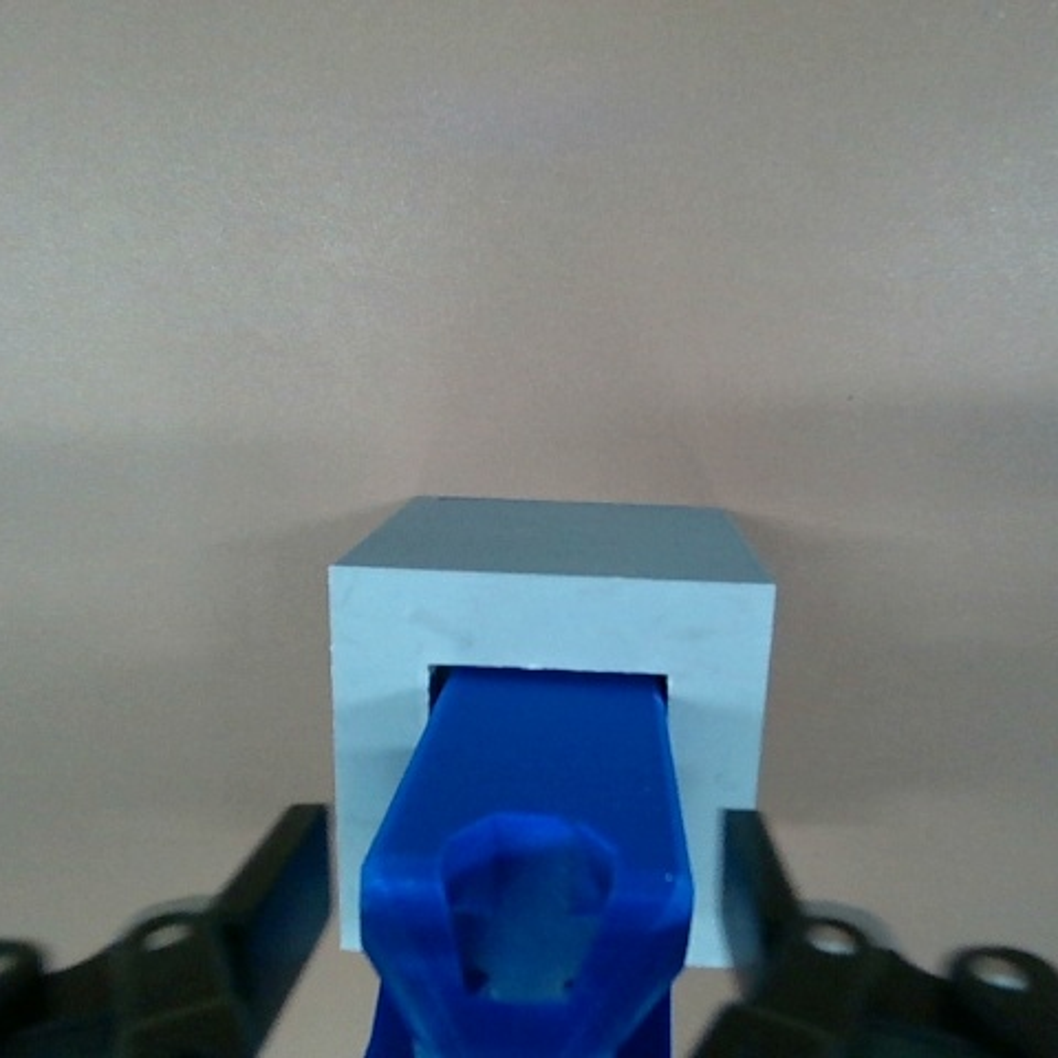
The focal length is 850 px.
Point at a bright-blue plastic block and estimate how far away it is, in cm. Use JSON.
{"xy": [525, 871], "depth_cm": 12.7}
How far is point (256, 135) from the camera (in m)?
0.226
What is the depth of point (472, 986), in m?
0.110
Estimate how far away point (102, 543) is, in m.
0.251
